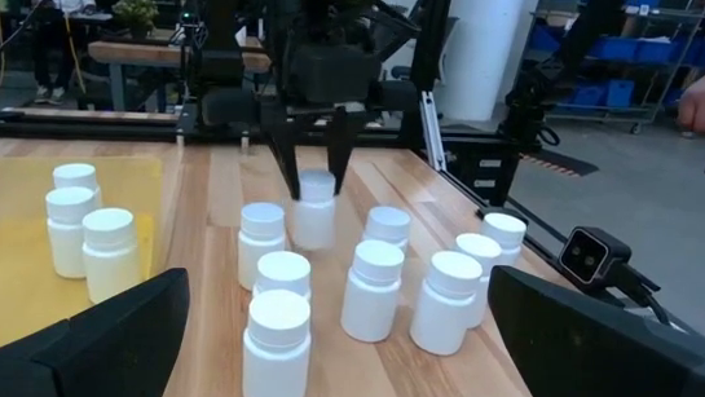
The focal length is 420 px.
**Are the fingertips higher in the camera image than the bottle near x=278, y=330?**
Yes.

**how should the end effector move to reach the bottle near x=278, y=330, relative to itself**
Should be 2.5 cm to the left, 8.1 cm down and 9.4 cm forward.

